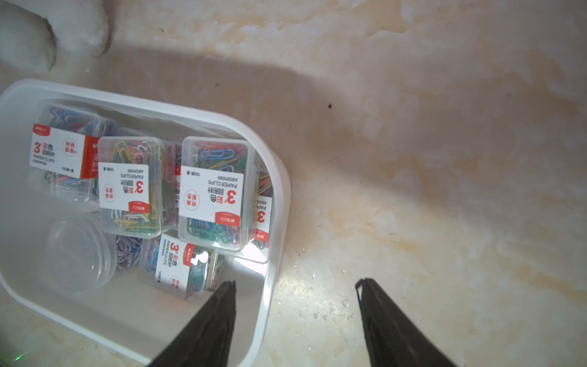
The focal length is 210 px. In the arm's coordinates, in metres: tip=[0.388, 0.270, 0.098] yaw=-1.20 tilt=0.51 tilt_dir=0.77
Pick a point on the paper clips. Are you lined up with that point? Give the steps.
Paper clips: at (215, 190)
Going straight down, the gripper lands at: (316, 245)
Offset right in the image ≈ -0.061 m
Offset up in the image ≈ 0.044 m
Image right, in the arm's axes = (cos(yaw), sin(yaw)) = (cos(-1.20), sin(-1.20)) = (0.362, -0.932)
Image up, in the arm's axes = (-sin(yaw), cos(yaw)) = (0.932, 0.362)
Move = offset right × image right + offset up × image up = -0.061 × (0.362, -0.932) + 0.044 × (0.932, 0.362) = (0.019, 0.073) m
Goal = tip + move = (0.388, 0.270) + (0.019, 0.073) = (0.407, 0.343) m
Length of the move = √(0.019² + 0.073²) = 0.075 m
Lined up (within 0.02 m)? 0.075 ≥ 0.02, so no
